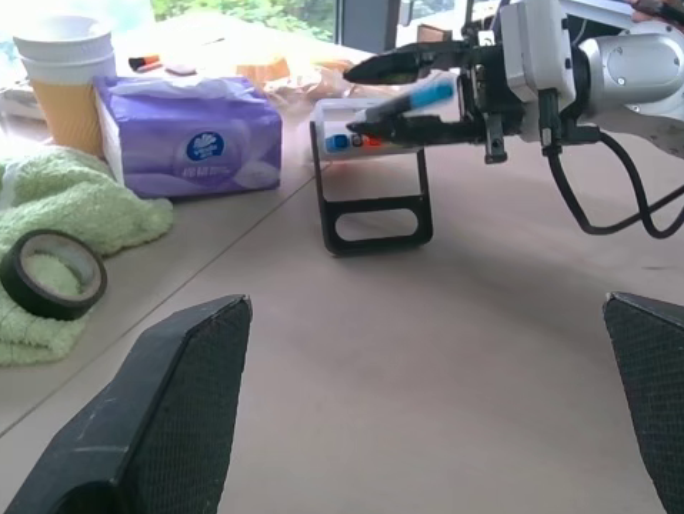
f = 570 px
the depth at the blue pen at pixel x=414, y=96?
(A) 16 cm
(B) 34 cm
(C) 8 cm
(B)
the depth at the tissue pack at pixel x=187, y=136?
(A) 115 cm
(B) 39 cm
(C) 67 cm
(B)
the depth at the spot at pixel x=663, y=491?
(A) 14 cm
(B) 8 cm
(B)
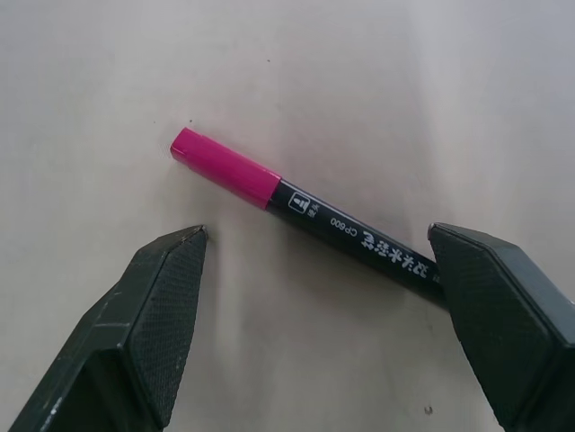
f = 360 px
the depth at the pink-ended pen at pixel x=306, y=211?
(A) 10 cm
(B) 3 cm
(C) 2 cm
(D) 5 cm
(A)
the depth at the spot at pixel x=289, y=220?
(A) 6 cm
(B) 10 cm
(B)
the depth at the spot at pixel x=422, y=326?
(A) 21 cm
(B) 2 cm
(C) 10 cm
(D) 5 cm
(C)
